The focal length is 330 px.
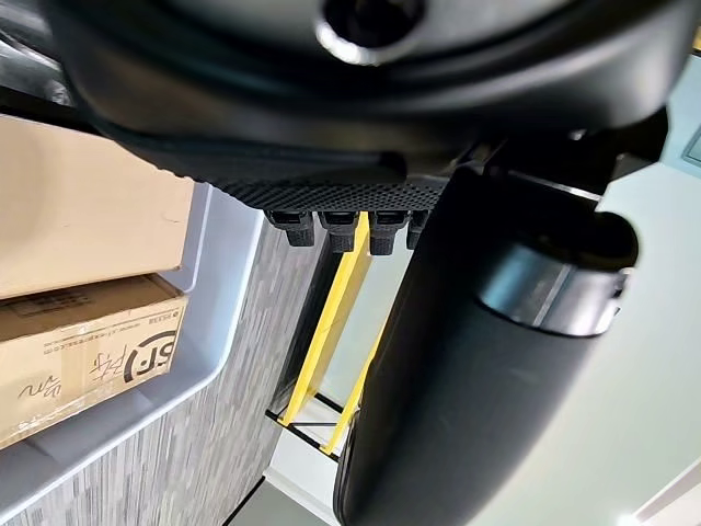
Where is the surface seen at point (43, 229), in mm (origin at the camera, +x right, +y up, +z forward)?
(-304, 46, 313)

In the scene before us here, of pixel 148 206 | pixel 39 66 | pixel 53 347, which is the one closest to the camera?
pixel 39 66

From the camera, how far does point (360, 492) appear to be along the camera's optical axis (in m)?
0.075

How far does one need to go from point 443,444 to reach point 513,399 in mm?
16

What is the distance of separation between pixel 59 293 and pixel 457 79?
1.601 ft

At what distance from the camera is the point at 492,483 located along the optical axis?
6.5 cm

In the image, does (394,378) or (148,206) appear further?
(148,206)

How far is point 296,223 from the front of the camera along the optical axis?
0.458 ft

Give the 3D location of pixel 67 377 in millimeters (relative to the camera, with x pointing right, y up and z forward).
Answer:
(-330, -110, 370)

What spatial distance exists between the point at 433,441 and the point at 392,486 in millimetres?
17

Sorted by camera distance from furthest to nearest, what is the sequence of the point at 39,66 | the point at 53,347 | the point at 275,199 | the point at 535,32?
the point at 53,347 > the point at 39,66 > the point at 275,199 > the point at 535,32

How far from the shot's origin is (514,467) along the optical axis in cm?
6.3

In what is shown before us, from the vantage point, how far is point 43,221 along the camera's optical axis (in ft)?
1.018

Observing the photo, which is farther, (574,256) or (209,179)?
(209,179)

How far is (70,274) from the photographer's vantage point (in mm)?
359

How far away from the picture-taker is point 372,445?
0.069 m

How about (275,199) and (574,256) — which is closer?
(574,256)

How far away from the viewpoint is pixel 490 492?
66 mm

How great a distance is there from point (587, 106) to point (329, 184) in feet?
0.155

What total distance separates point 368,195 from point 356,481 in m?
0.070

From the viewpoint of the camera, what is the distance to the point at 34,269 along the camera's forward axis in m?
0.324

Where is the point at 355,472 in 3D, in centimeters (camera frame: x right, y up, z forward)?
(-0.2, -4.4, 7.5)

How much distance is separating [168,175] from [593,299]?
0.459 meters
